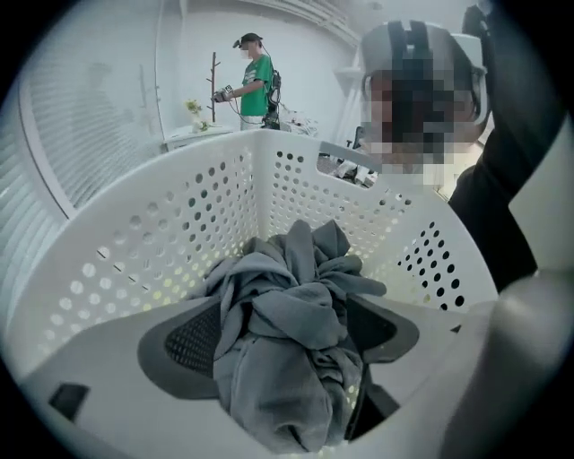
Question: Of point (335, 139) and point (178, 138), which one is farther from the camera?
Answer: Point (335, 139) lies farther out.

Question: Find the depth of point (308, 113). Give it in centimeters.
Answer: About 213 cm from the camera.

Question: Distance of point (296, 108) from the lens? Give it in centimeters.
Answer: I'd say 199 cm.

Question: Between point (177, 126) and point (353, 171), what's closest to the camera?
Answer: Point (177, 126) is nearer the lens.

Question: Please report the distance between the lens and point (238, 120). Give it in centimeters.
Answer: About 173 cm from the camera.

